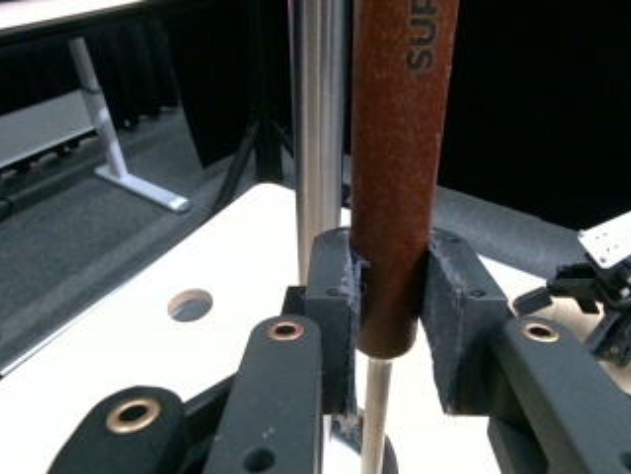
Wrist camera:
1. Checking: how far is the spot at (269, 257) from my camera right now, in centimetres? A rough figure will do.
54
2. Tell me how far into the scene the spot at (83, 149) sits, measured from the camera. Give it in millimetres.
2018
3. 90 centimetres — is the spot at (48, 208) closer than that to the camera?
no
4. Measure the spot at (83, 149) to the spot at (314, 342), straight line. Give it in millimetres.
2250
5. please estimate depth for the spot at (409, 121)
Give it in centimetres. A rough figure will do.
8
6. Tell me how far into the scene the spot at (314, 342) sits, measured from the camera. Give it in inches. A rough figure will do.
3
